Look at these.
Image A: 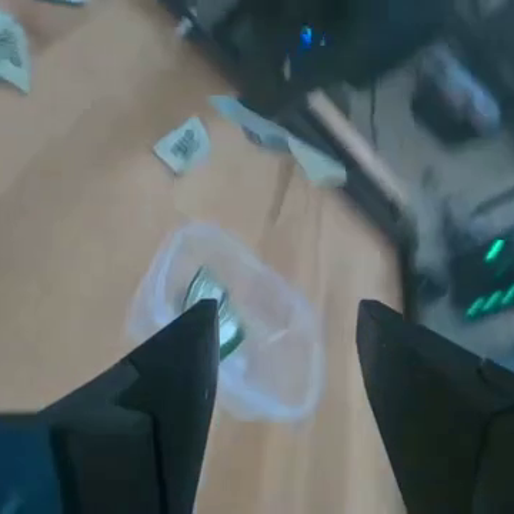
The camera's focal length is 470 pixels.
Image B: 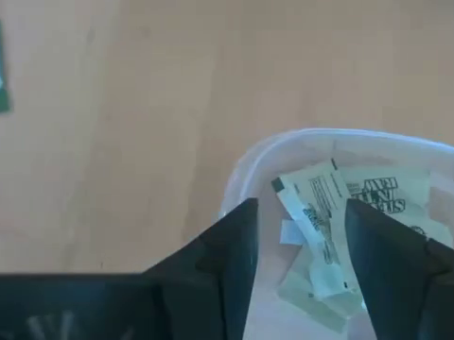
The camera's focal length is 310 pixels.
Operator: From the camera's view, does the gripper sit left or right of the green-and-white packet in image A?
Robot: right
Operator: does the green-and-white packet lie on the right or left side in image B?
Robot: right
